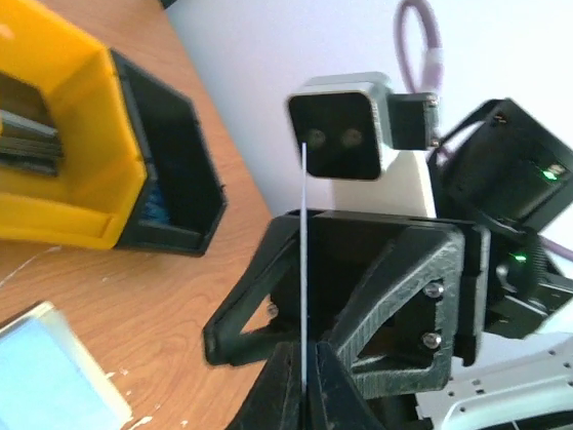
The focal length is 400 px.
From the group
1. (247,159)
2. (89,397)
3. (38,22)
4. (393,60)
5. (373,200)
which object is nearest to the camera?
(373,200)

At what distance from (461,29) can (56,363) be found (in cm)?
69.5

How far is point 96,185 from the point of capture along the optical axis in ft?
1.094

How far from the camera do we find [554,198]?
0.704 feet

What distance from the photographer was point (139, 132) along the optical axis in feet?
1.130

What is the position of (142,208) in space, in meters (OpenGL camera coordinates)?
(-0.119, 0.005, -0.336)

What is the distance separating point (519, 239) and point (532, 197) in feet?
0.099

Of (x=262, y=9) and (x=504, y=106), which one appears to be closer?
(x=504, y=106)

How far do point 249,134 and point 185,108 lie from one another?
0.337 meters

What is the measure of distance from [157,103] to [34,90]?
0.116 metres

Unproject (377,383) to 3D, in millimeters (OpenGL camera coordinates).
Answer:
(32, -59, -139)

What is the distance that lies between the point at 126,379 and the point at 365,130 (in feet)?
0.898

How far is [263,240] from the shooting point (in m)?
0.183

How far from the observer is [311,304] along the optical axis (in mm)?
199

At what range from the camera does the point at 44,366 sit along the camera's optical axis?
26.6 cm

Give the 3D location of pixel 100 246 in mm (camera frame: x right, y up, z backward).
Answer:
(-145, -25, -317)

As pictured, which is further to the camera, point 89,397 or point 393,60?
point 393,60

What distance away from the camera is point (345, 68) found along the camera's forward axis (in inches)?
28.54

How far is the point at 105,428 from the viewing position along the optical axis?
0.281 m

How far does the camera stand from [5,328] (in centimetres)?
25.7

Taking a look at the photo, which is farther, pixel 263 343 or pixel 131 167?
pixel 131 167

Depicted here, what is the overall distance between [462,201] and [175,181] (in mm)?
321

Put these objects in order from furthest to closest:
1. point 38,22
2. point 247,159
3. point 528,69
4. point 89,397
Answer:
point 247,159 > point 528,69 > point 38,22 > point 89,397
